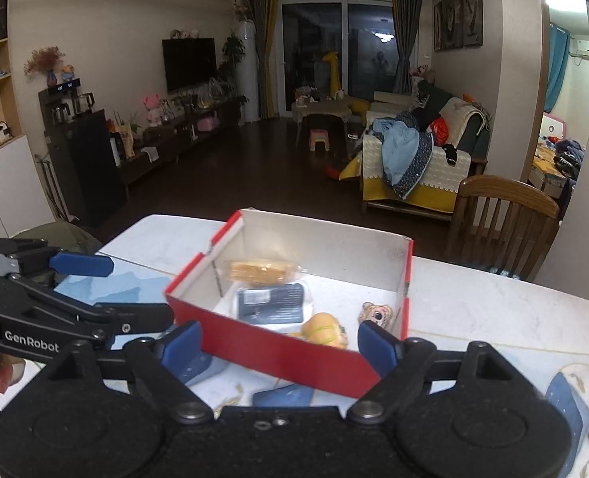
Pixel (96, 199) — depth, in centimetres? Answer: 198.3 centimetres.
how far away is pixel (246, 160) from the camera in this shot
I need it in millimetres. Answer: 2981 millimetres.
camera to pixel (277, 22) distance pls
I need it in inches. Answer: 148.4 inches.
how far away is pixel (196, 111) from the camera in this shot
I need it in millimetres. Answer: 3293 millimetres.
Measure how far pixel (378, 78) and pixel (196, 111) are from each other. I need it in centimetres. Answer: 267.0 centimetres.
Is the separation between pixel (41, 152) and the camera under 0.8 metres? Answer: Nope.
